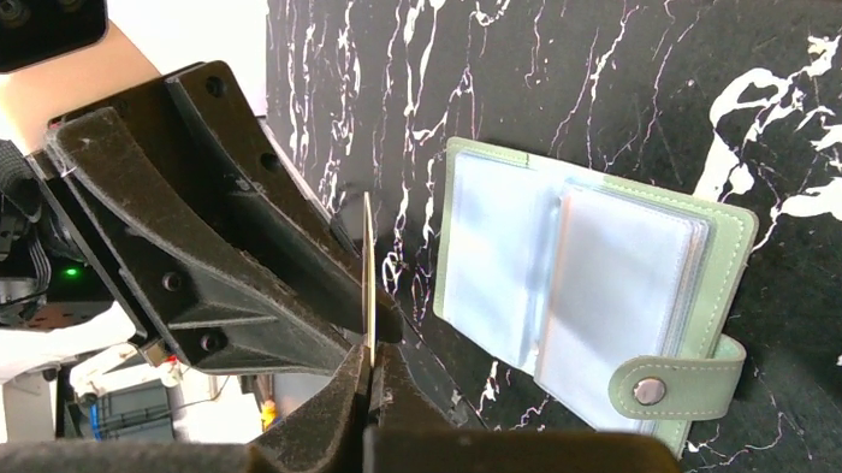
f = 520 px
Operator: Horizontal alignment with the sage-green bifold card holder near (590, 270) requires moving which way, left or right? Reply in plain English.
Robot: With respect to the fingers, the sage-green bifold card holder near (590, 270) is located on the right.
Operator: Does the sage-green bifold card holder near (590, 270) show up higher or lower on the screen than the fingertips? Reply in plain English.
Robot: The sage-green bifold card holder near (590, 270) is higher in the shot.
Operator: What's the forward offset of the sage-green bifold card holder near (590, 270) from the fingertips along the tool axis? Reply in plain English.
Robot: The along-axis distance from the fingertips to the sage-green bifold card holder near (590, 270) works out to 0.055 m.
